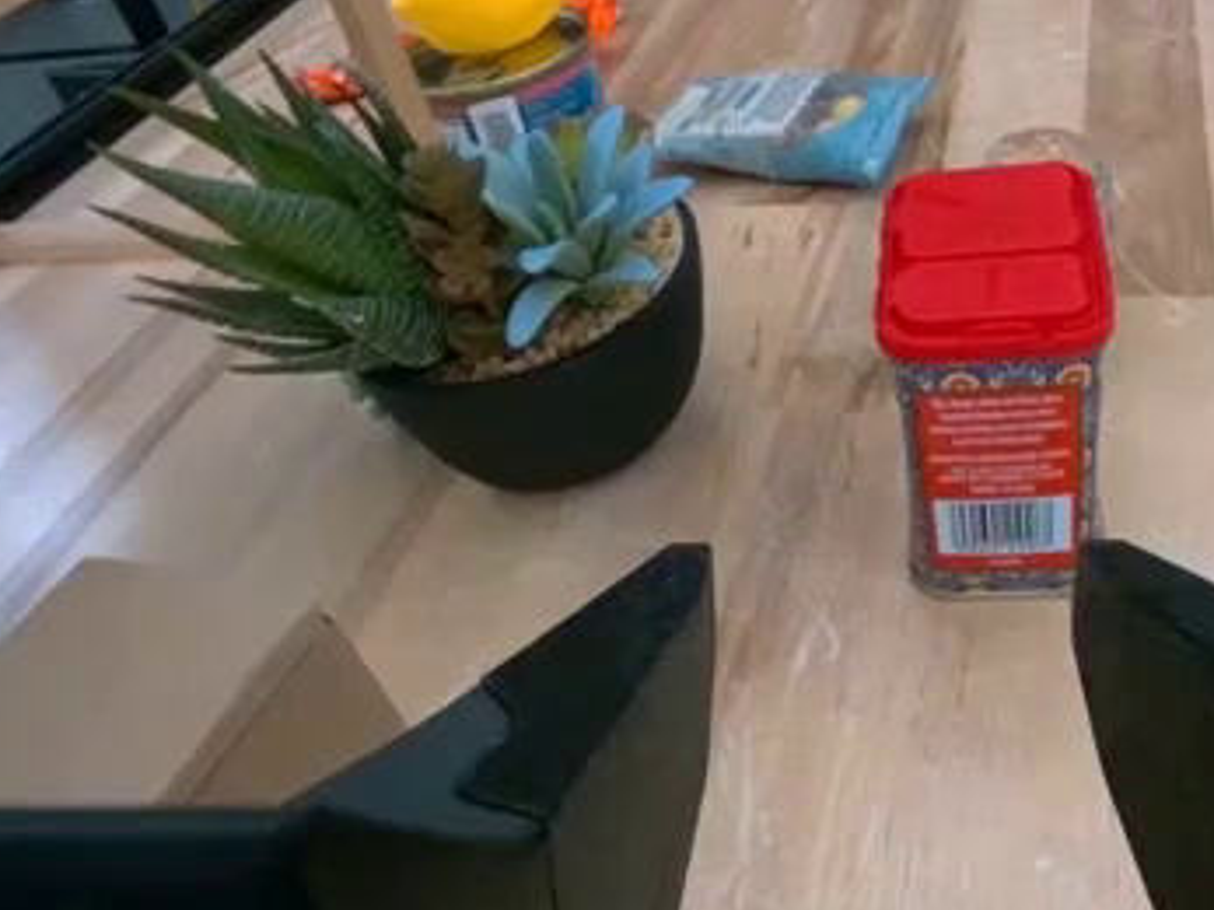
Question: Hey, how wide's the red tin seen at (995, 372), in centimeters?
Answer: Roughly 3.9 cm.

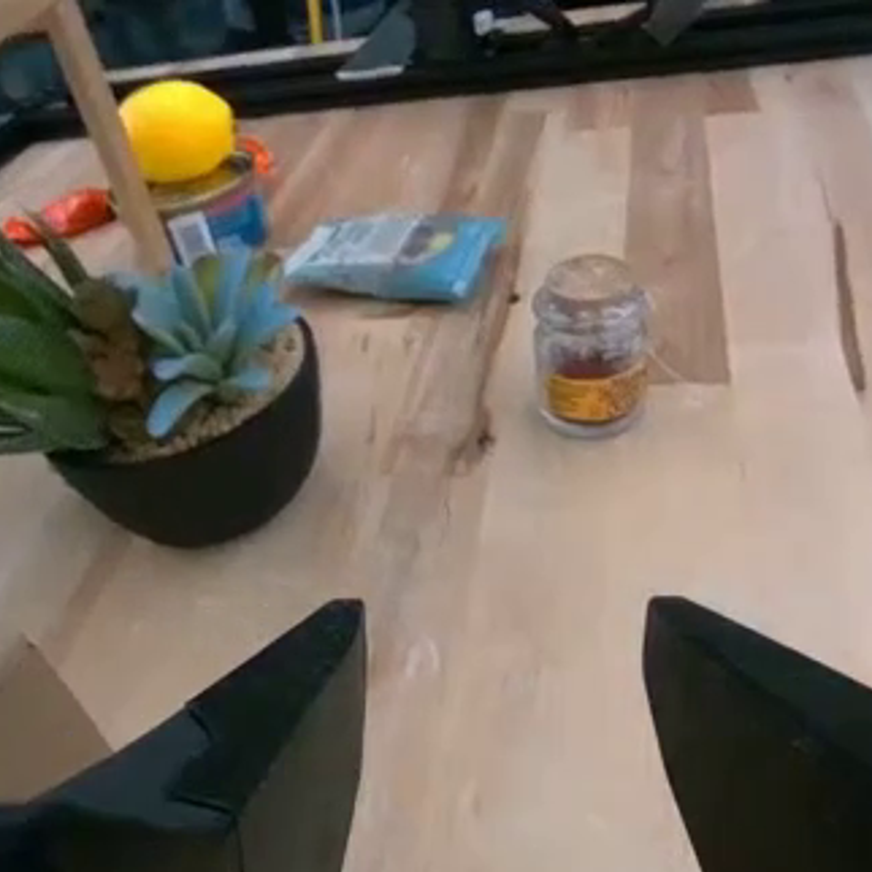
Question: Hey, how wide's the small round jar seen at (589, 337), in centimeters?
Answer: Roughly 4.2 cm.

